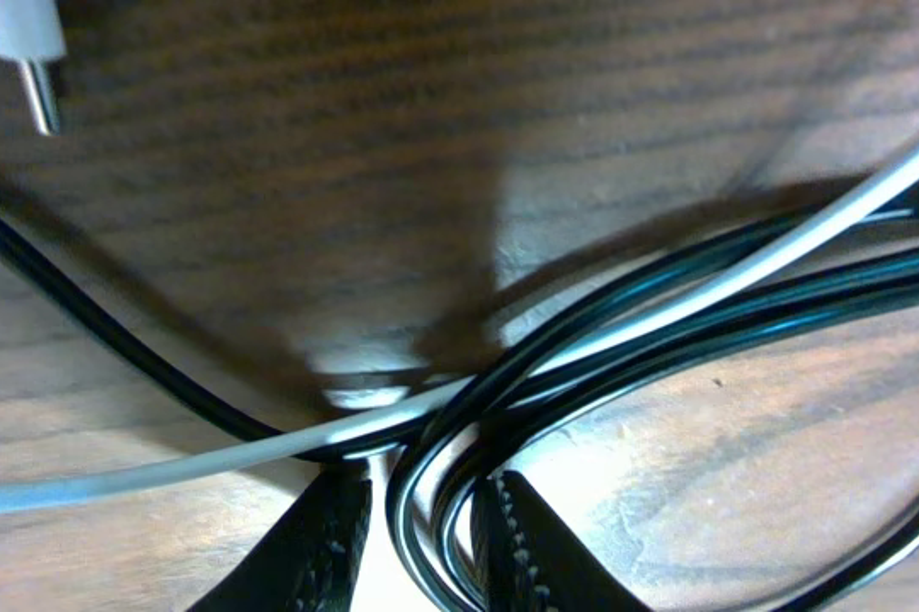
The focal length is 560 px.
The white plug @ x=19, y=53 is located 8 cm from the end effector's fingertips.
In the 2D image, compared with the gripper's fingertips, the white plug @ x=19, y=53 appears higher.
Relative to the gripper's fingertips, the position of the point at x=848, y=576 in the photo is lower.
